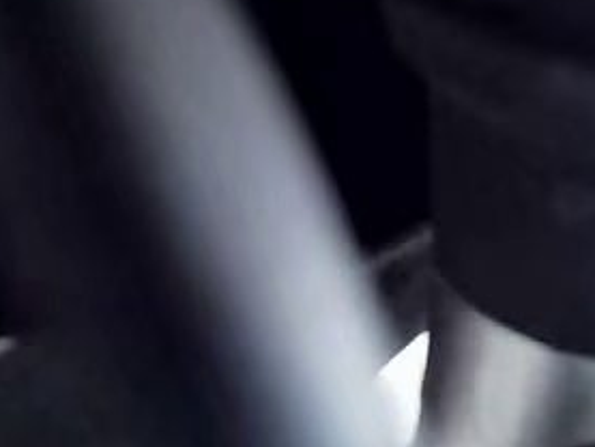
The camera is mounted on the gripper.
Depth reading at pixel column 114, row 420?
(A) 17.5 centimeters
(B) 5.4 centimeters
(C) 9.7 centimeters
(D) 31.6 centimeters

C

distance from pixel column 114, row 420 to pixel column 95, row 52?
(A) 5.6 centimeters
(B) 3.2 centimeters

A

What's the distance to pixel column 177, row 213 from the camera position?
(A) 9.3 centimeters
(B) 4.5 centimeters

A

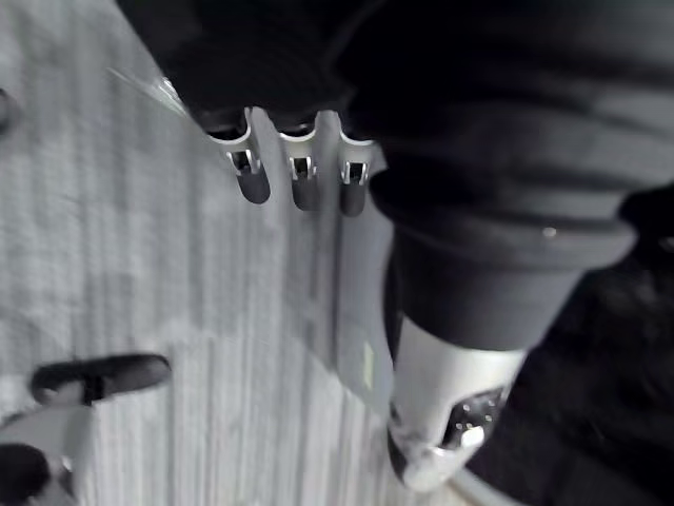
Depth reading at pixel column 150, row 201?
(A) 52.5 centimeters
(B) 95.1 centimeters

A

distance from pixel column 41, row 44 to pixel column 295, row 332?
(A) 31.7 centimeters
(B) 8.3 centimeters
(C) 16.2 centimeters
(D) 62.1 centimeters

D

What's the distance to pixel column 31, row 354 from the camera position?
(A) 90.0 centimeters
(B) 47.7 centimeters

B

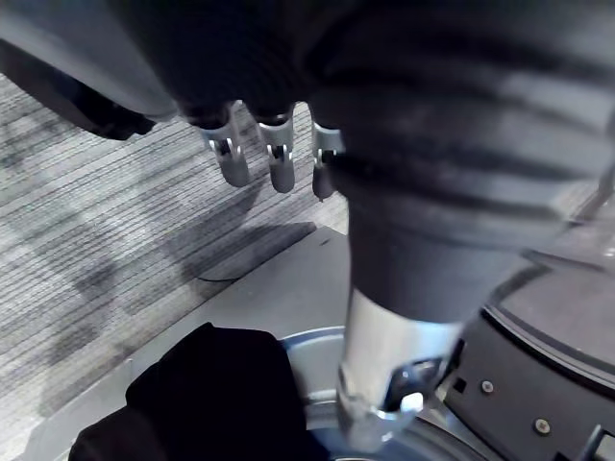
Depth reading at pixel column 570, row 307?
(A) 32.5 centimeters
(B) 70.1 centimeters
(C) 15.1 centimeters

C

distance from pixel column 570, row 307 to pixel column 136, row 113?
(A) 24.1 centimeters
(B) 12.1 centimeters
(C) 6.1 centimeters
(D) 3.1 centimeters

A

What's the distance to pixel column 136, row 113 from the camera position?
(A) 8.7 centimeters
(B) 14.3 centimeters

B

